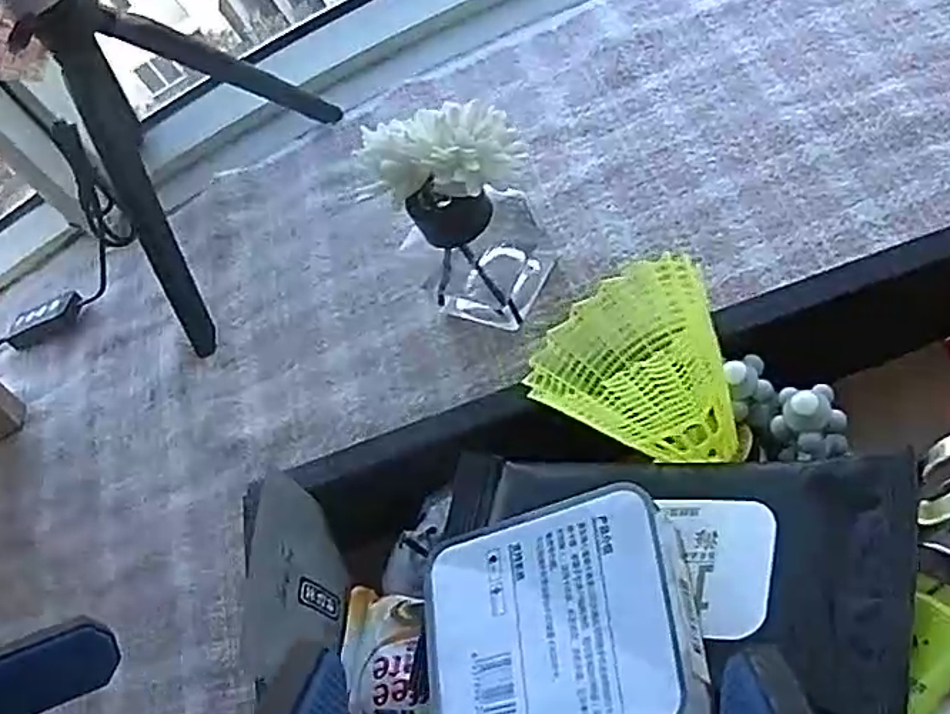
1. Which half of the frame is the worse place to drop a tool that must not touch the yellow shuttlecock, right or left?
right
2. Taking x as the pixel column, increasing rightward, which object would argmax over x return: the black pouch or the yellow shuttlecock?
the black pouch
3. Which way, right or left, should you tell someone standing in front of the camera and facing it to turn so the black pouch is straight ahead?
left
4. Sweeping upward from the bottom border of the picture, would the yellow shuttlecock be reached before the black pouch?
no
